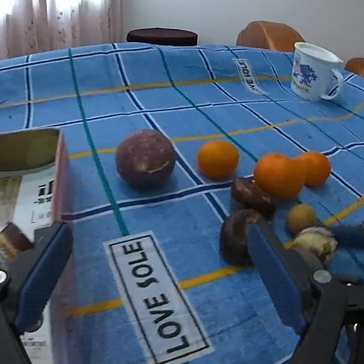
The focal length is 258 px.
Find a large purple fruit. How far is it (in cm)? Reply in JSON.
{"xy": [145, 157], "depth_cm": 19.8}
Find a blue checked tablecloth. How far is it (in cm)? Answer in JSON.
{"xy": [166, 87], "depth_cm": 41.0}
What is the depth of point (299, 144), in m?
0.288
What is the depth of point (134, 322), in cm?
12.4
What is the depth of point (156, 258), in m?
0.163
